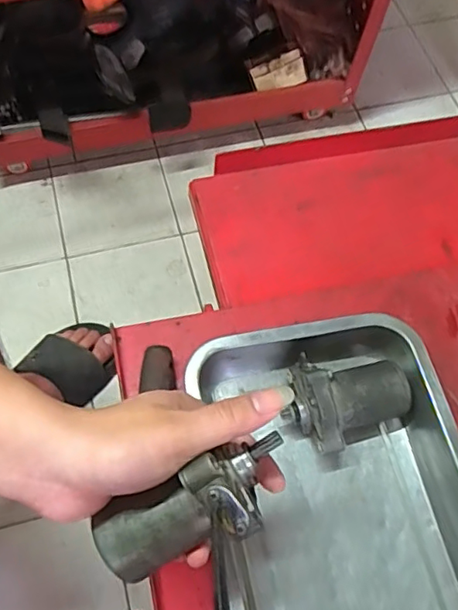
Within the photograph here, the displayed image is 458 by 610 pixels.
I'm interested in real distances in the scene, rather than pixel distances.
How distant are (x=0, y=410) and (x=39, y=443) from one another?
0.089 feet

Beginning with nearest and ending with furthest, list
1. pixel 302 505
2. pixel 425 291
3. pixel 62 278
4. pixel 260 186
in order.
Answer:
pixel 302 505 → pixel 425 291 → pixel 260 186 → pixel 62 278

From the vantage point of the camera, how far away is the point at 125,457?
10.74 inches

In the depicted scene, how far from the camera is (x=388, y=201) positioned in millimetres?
630

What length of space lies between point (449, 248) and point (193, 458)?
420 mm

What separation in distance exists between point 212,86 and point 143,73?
0.13 meters

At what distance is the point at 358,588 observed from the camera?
0.46m

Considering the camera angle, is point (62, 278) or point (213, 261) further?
point (62, 278)

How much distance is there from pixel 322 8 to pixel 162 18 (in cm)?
29.3

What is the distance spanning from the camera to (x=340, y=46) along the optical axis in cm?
94.0

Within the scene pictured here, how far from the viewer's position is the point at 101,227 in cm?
95.1

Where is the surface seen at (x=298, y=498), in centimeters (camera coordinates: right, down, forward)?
(5.6, 16.4, 48.5)

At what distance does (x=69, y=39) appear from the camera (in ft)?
2.94

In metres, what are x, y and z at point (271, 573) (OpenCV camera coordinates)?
(0.031, 0.212, 0.451)

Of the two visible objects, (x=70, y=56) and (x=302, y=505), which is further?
(x=70, y=56)

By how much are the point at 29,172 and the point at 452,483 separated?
0.85 meters

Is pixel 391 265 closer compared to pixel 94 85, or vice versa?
pixel 391 265

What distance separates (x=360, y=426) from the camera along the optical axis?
0.49 meters

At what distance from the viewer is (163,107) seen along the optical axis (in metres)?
0.89

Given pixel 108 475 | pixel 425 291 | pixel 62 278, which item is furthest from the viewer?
pixel 62 278

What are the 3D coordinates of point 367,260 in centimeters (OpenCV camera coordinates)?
(14.0, -4.6, 59.6)

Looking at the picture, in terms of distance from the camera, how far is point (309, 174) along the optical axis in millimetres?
637

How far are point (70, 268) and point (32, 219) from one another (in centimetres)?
12.1
